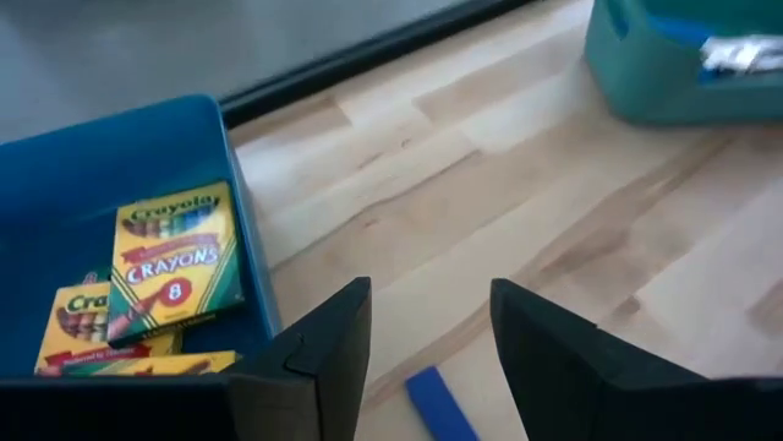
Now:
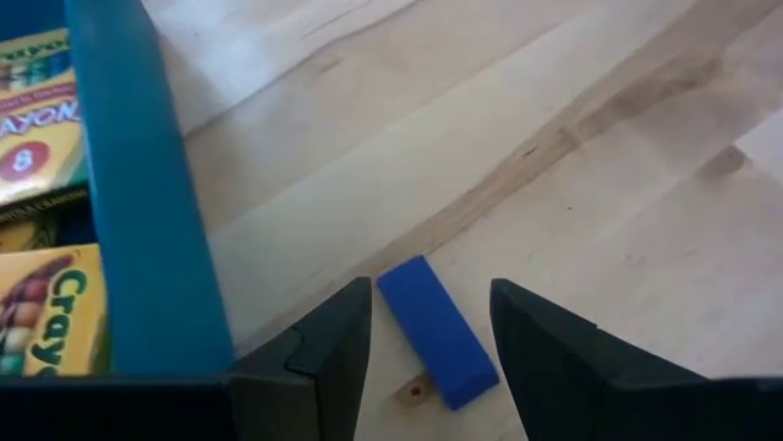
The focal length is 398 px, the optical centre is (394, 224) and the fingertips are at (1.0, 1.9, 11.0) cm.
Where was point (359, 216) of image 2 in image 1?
[393, 334]
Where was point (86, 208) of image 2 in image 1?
[211, 326]
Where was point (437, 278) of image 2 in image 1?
[444, 382]
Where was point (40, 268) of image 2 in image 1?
[189, 368]
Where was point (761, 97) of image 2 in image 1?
[651, 263]
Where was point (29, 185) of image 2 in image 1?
[181, 310]
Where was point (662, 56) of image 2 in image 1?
[590, 229]
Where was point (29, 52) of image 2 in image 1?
[170, 209]
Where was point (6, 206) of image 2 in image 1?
[165, 324]
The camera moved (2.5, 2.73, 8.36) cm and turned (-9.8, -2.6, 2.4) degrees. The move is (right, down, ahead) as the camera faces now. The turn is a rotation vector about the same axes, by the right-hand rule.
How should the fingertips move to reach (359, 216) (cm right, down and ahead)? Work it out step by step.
Match in image 1: (393, 334)
Lens distortion: small
Without the rotation = (393, 334) rotated by (9.8, 2.6, -2.4) degrees = (414, 263)
Shift in x = 414 - 359 = 55 px
Pixels from centre = 414 - 394 = 20 px
Depth = (focal length × move right - pixels from centre × move ahead) / shift = (398 × 2.5 - 20 × 8.36) / 55 = (995 - 167.2) / 55 = 827.8 / 55 = 15.1 cm
Right of the camera = (x - centre x) × depth / focal length = (359 - 394) × 15.1 / 398 = -1.3 cm
Down from the camera = (y - centre y) × depth / focal length = (216 - 224) × 15.1 / 398 = -0.3 cm
From the fingertips = (right, down, depth) - fingertips = (-1.3, -0.3, 15.1) - (1.0, 1.9, 11.0) = (-2.3, -2.2, 4.1) cm
Is that point where the fingertips would close? no
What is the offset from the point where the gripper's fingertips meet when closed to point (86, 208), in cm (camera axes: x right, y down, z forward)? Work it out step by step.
Match in image 1: (211, 326)
Lens distortion: small
Without the rotation = (211, 326) rotated by (9.8, 2.6, -2.4) degrees = (240, 261)
Shift in x = 240 - 86 = 154 px
Pixels from centre = 240 - 394 = -154 px
Depth = (focal length × move right - pixels from centre × move ahead) / shift = (398 × 2.5 - (-154) × 8.36) / 154 = (995 - (-1287.44)) / 154 = 2282.44 / 154 = 14.8 cm
Right of the camera ≈ -11.7 cm
Down from the camera ≈ -0.6 cm
From the fingertips = (right, down, depth) - fingertips = (-11.7, -0.6, 14.8) - (1.0, 1.9, 11.0) = (-12.7, -2.5, 3.8) cm
Is that point where the fingertips would close? no
